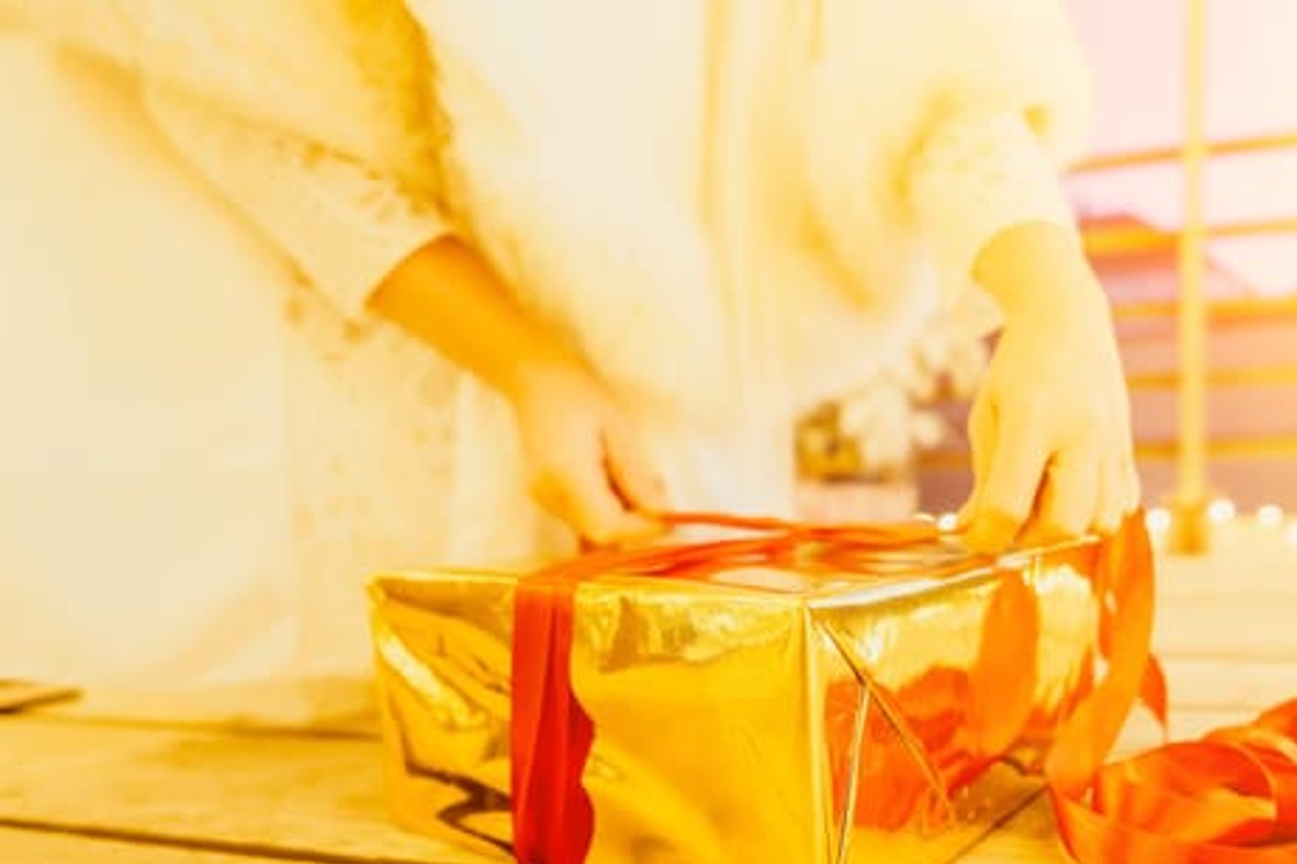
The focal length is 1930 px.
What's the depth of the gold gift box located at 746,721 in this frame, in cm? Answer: about 82.1 centimetres
